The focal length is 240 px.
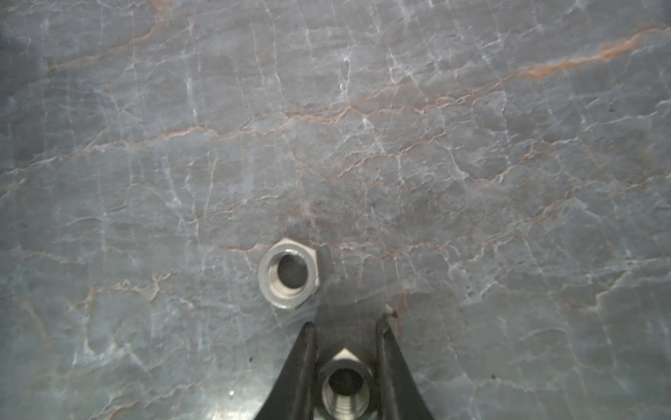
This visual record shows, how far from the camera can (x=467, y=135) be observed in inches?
4.27

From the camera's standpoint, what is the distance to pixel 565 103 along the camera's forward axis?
4.21 inches

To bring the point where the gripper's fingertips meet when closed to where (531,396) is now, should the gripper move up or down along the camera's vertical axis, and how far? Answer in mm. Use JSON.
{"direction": "down", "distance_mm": 20}

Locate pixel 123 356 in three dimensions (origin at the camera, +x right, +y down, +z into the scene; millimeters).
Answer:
(-98, 64, 106)

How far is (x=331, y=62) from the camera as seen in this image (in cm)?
11.9

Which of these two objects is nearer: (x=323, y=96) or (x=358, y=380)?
(x=358, y=380)

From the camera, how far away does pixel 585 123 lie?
105mm

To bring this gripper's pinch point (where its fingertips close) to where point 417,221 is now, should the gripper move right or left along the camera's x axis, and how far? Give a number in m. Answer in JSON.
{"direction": "right", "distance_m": 0.033}

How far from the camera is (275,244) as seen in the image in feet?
0.35

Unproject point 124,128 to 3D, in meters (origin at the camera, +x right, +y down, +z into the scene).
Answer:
(-0.112, -0.036, 0.122)

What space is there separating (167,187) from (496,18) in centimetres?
17.9

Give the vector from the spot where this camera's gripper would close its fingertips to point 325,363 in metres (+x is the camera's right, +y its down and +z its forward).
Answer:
(-0.007, 0.005, -0.006)

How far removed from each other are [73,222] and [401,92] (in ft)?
0.57

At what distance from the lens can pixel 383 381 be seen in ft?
0.23

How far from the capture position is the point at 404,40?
11.7 centimetres

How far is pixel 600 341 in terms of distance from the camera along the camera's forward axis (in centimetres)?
9.3

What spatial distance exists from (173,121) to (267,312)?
3.97 inches

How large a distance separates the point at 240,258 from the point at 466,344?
0.338 feet

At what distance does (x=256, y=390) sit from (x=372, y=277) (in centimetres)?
6.6

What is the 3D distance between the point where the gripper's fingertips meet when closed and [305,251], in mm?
36

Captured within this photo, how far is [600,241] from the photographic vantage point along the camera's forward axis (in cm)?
9.8

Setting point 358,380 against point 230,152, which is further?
point 230,152

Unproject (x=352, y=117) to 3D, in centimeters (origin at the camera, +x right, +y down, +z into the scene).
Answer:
(0.5, -3.9, 11.4)

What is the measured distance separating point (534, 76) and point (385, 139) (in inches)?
2.91
